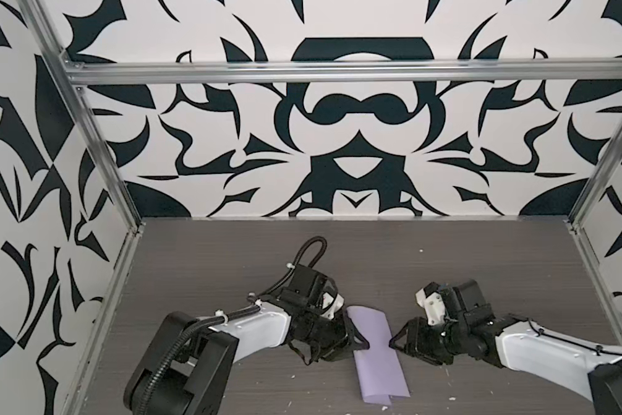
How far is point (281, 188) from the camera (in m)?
1.213
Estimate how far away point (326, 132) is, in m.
1.095
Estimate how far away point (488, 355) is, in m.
0.702
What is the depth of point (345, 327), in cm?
85.2
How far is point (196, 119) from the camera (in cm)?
105.8
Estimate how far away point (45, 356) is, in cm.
91.5
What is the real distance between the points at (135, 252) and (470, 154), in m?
0.886
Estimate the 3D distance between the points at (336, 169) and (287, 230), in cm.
22.7
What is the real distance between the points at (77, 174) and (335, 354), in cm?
70.0
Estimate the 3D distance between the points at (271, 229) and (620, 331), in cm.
89.1
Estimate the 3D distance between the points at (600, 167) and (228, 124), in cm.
90.3
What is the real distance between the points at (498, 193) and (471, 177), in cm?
10.0
